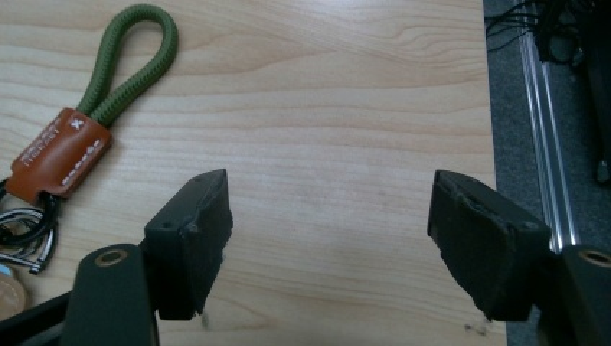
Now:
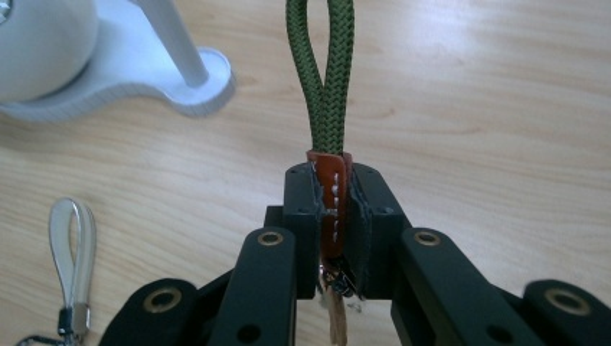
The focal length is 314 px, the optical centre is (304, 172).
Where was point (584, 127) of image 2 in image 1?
out of view
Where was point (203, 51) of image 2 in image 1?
out of view
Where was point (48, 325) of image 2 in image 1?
out of view
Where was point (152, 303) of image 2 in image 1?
on the gripper
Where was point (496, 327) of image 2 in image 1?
on the gripper
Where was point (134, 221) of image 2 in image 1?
out of view
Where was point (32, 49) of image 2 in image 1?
out of view
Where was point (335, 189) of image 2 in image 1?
moved
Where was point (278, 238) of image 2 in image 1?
on the gripper
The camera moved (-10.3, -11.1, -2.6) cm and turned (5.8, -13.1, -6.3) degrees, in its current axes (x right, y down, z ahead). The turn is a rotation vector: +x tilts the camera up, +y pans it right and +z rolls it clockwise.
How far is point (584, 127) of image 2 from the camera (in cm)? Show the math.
In image 1: out of view, so can't triangulate
Depth ≈ 23.0 cm
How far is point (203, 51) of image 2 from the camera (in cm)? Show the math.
In image 1: out of view, so can't triangulate
Depth ≈ 26.6 cm
